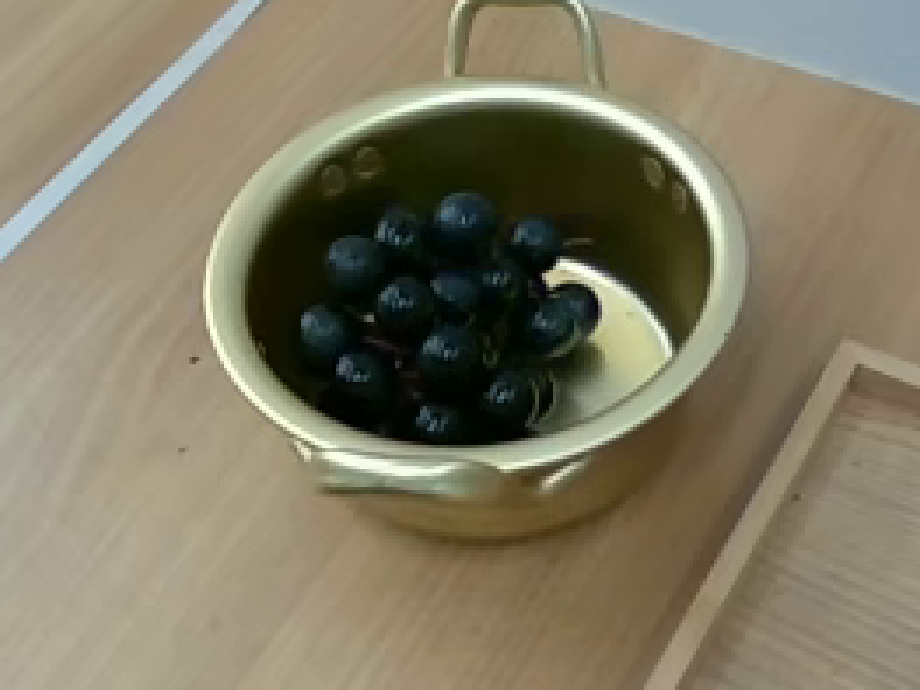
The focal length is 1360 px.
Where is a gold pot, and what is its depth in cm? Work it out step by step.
Pixel: (575, 155)
Endpoints: (340, 112), (640, 473)
Size in pixels = sqrt((640 - 340)^2 + (473 - 112)^2) = 469 px
Real size ≈ 16.1 cm
Depth = focal length * real size / size in pixels = 1360 * 16.1 / 469 = 46.7 cm
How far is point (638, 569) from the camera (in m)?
0.43
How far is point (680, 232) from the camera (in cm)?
45.0
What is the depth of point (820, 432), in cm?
43.4
